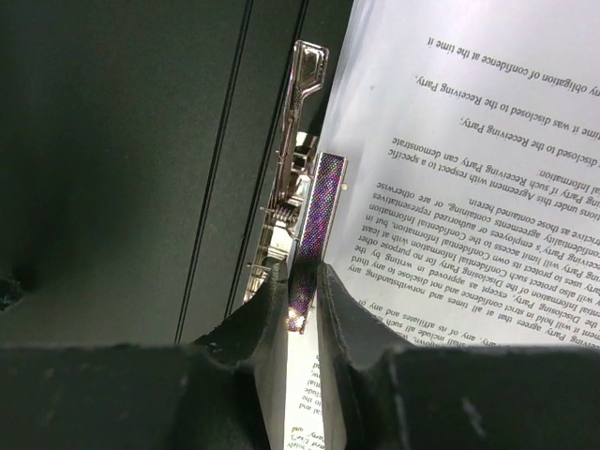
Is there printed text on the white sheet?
Yes, the white sheet has printed text on it.
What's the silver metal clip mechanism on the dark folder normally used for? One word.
Binding
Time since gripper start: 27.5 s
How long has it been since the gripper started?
27.5 seconds
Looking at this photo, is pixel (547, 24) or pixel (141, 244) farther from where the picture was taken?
pixel (141, 244)
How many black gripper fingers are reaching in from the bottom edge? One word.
Two
